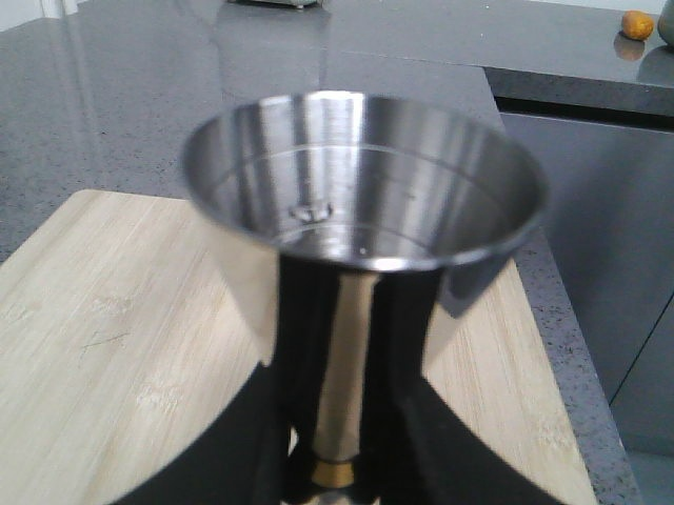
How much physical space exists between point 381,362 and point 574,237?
33.99 inches

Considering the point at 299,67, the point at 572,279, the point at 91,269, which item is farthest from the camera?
the point at 572,279

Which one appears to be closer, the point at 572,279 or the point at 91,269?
the point at 91,269

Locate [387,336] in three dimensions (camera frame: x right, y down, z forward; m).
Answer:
(0.006, 0.014, 0.067)

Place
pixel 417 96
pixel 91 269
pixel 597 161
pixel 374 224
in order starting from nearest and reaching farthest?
pixel 374 224, pixel 91 269, pixel 417 96, pixel 597 161

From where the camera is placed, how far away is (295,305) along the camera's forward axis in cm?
6.6

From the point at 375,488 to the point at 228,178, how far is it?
0.189 ft

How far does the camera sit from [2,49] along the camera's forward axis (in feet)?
2.010

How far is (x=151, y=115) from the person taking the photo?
0.492 metres

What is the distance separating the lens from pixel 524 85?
0.724 metres

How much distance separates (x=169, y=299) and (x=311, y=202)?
174 mm

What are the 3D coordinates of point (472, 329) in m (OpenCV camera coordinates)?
(0.067, 0.049, 0.260)

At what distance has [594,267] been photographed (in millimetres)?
876

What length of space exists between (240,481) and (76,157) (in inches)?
16.18

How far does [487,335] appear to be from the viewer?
25.8 centimetres

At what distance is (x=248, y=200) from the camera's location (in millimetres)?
102

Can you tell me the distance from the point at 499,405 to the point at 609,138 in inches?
25.56

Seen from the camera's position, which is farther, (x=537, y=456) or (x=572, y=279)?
(x=572, y=279)

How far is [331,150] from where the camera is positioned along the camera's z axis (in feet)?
0.360

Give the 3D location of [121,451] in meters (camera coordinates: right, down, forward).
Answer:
(-0.080, 0.082, 0.194)

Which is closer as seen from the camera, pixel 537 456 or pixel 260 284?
pixel 260 284

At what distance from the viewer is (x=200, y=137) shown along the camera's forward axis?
90 millimetres
